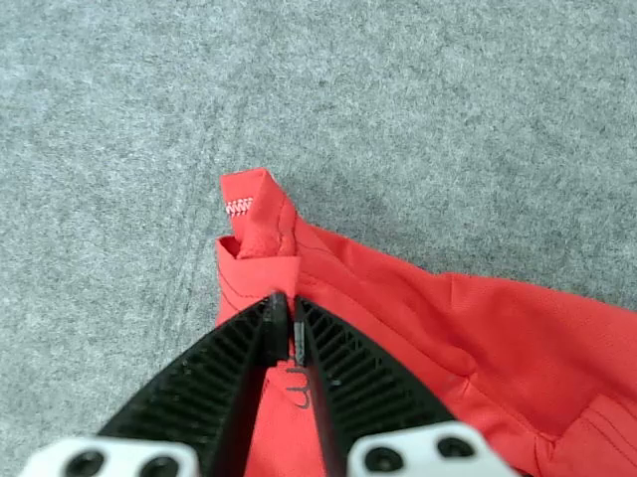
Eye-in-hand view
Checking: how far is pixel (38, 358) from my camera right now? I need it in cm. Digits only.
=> 23.3
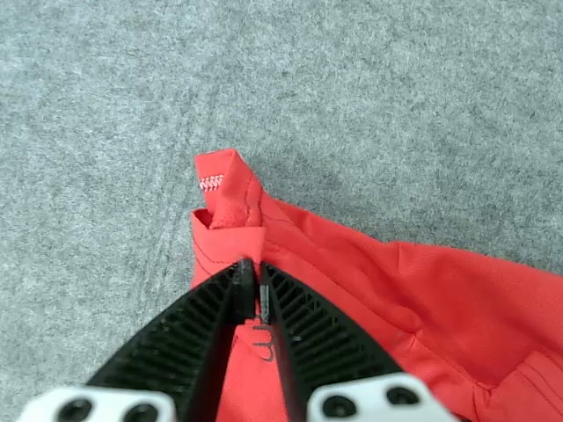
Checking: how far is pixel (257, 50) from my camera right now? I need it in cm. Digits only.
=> 24.7
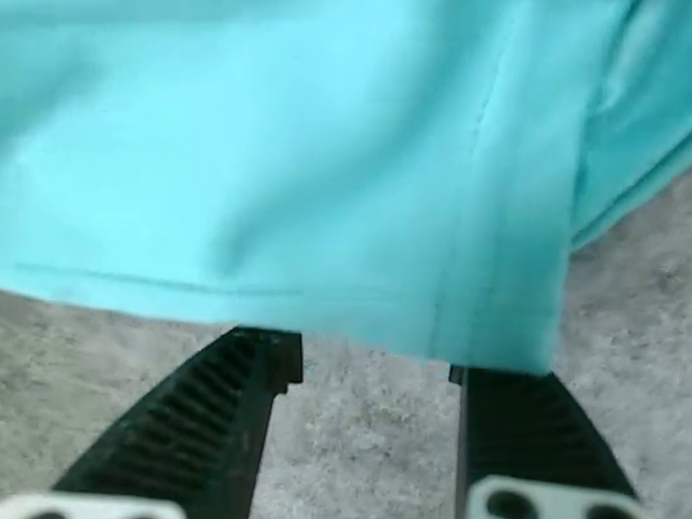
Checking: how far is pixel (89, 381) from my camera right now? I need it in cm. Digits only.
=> 15.7
